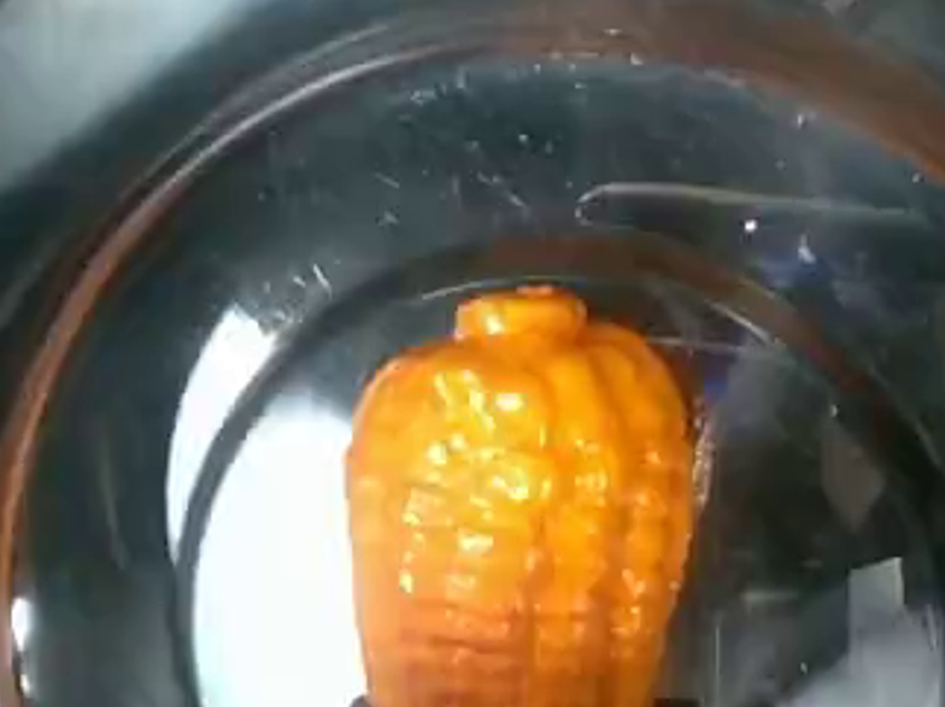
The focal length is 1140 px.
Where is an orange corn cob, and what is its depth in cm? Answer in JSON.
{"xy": [517, 464], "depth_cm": 11.6}
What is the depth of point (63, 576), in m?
0.186
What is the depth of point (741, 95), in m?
0.167
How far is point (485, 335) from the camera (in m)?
0.127
